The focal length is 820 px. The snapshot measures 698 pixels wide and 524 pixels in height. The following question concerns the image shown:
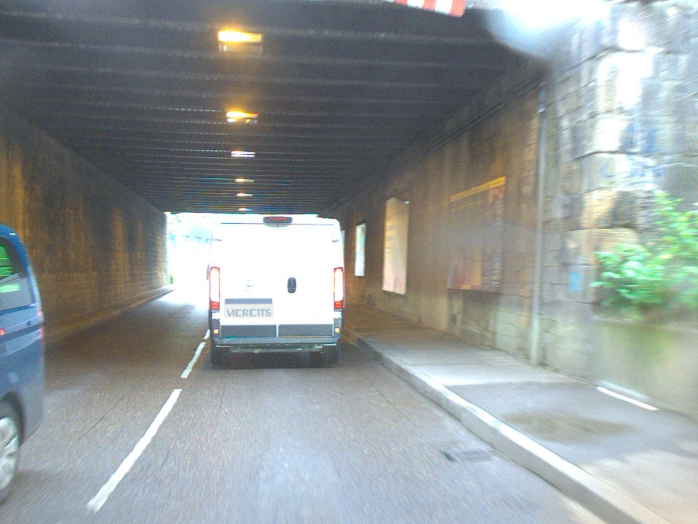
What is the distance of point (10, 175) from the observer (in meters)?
16.7

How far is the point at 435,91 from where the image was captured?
15050 mm

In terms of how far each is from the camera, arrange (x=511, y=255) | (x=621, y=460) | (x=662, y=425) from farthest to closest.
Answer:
(x=511, y=255) > (x=662, y=425) > (x=621, y=460)

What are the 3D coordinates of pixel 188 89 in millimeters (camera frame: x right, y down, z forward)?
(-3050, -3124, 15873)

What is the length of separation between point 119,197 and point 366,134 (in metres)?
13.2

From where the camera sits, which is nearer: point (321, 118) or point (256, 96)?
point (256, 96)

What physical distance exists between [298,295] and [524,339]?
11.1 feet

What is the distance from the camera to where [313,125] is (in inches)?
758

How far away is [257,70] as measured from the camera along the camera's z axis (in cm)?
1460

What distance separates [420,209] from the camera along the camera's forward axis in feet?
66.1

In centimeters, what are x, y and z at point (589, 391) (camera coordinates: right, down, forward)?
(277, 142, 928)

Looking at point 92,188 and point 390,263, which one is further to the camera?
point 92,188

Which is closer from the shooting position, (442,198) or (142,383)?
(142,383)

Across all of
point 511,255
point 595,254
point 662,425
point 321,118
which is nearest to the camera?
point 662,425

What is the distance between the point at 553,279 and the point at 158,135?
12.3m

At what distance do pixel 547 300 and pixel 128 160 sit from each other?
708 inches

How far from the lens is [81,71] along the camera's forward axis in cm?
1423

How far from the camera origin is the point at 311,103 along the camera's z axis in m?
16.1

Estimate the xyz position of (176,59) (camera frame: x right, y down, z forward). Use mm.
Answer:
(-2667, -2988, 12975)

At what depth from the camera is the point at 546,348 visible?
11198 millimetres

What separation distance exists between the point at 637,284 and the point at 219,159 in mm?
17266

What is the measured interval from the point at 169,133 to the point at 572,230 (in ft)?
40.8

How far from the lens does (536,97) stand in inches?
470
